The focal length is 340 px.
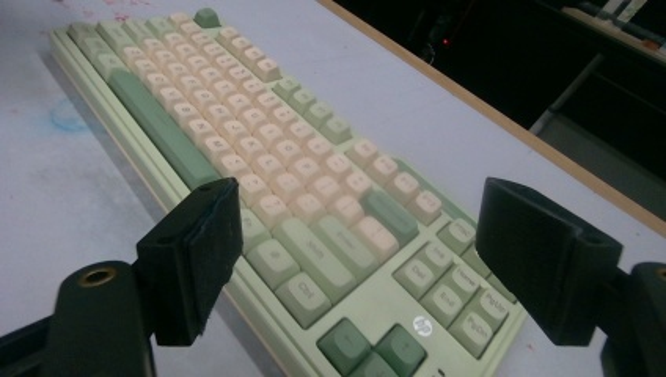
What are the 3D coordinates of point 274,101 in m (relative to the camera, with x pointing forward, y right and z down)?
(0.251, -0.043, -0.064)

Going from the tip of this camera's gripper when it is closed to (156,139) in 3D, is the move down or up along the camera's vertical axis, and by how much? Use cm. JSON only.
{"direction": "up", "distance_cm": 3.6}

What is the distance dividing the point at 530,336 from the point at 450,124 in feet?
0.790

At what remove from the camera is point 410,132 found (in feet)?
1.151

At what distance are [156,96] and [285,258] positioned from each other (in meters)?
0.150

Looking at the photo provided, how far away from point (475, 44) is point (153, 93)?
183.6cm

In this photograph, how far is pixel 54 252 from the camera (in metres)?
0.166

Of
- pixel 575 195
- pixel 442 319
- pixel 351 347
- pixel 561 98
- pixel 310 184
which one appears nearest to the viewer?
pixel 351 347

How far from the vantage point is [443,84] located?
0.518 m

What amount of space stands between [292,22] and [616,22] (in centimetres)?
110.4

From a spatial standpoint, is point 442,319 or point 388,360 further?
point 442,319

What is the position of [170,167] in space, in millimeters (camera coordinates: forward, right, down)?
(197, -94, -12)

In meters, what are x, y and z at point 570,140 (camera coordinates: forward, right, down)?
(1.449, 1.021, -0.204)

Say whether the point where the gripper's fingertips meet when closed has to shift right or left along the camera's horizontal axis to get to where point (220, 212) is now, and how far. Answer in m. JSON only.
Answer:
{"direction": "left", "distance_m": 0.036}

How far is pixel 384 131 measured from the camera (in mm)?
338

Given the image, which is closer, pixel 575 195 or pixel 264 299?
pixel 264 299

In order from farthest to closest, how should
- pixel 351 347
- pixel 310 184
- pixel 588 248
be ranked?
pixel 310 184 > pixel 351 347 > pixel 588 248

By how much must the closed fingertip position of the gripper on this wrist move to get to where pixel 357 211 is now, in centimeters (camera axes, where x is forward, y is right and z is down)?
(9.0, 0.6, 0.7)

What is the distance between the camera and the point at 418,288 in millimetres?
179

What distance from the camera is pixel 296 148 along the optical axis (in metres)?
0.226

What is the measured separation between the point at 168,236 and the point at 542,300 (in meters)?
0.081

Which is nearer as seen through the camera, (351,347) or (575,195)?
(351,347)

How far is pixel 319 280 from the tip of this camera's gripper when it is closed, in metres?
0.070

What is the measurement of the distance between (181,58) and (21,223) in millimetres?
160

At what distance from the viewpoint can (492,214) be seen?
3.67 inches

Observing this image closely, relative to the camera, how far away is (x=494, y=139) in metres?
0.395

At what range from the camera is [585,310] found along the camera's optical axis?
0.070 meters
